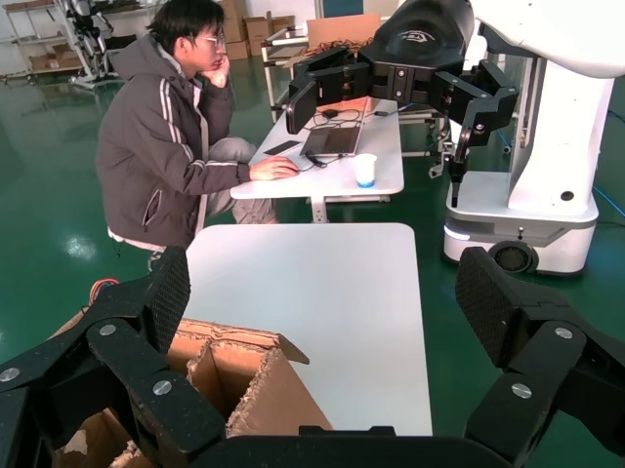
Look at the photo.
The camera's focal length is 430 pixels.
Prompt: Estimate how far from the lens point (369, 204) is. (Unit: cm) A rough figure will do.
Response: It's 251 cm away.

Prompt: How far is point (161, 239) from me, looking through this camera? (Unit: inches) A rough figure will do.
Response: Point (161, 239) sits about 63 in away.

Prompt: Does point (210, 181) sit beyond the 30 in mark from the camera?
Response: yes

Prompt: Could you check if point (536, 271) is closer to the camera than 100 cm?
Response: no

